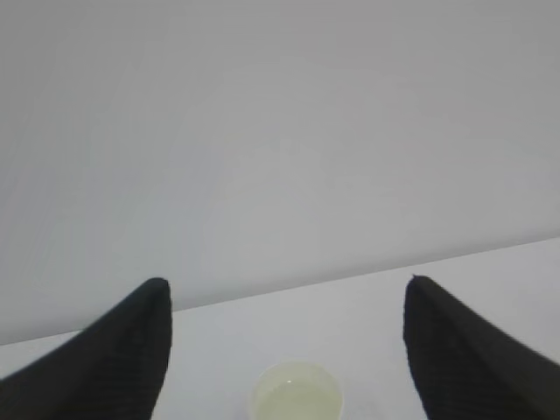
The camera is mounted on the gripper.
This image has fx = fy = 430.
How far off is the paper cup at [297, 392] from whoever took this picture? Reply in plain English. About 0.339 meters.
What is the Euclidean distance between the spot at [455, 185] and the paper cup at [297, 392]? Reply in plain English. ~0.366 meters
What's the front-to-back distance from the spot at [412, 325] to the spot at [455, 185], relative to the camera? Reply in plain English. About 0.470 meters.
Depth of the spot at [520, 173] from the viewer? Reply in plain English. Close to 0.594 meters.
